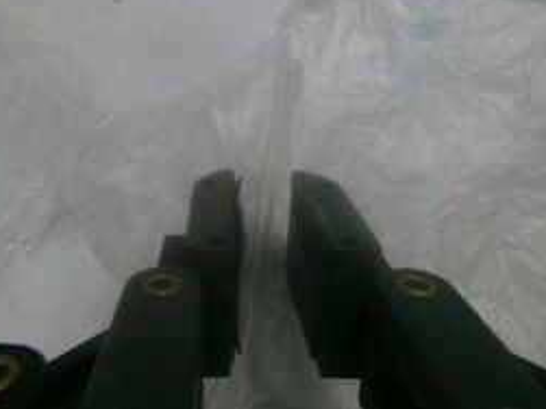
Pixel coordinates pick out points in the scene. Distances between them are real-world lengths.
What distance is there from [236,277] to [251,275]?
1.7 centimetres

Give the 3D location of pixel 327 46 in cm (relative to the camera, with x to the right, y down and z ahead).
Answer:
(1.6, -4.7, 14.2)

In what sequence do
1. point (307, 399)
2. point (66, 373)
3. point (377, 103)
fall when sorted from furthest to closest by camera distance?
point (377, 103) > point (307, 399) > point (66, 373)

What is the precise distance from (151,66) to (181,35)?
1.5 centimetres

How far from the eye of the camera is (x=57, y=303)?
104mm

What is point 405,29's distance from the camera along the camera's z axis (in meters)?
0.15

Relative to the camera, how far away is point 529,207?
0.331 feet

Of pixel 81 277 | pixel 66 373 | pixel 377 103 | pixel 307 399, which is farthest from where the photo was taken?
pixel 377 103

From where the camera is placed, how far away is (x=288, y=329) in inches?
3.45

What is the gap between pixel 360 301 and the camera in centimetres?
7.4

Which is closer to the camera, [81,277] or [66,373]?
[66,373]

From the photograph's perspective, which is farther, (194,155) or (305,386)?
(194,155)

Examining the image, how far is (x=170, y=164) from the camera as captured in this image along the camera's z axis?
0.401ft

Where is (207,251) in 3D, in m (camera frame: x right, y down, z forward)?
(-0.010, 0.007, 0.074)

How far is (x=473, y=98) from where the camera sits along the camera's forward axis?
0.13 metres

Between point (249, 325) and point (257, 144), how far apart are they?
0.04 metres

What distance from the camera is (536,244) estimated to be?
97mm

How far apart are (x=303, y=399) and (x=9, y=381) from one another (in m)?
0.05

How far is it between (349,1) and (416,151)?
60mm

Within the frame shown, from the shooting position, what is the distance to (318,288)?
0.250 ft

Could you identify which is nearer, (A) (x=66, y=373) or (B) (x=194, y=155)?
(A) (x=66, y=373)

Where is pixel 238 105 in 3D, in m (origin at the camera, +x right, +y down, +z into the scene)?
(-0.009, -0.026, 0.124)
